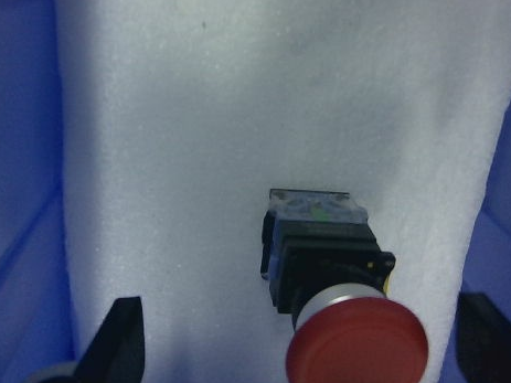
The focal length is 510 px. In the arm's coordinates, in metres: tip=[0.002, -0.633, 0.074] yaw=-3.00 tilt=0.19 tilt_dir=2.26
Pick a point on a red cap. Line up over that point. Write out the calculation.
Red cap: at (354, 347)
Going straight down, the gripper lands at: (295, 306)
Error right in the image ≈ 0.010 m
Error up in the image ≈ 0.009 m (measured parallel to the ground, though from here the point appears below the landing spot)
Image right, in the arm's axes = (cos(yaw), sin(yaw)) = (cos(-3.00), sin(-3.00)) = (-0.990, -0.141)
Image up, in the arm's axes = (-sin(yaw), cos(yaw)) = (0.141, -0.990)
Move = error right × image right + error up × image up = 0.010 × (-0.990, -0.141) + 0.009 × (0.141, -0.990) = (-0.009, -0.010) m
Target = tip + move = (0.002, -0.633) + (-0.009, -0.010) = (-0.007, -0.643) m
Length of the move = √((-0.009)² + (-0.010)²) = 0.013 m
Lined up already (within 0.02 m)? 0.013 < 0.02, so yes
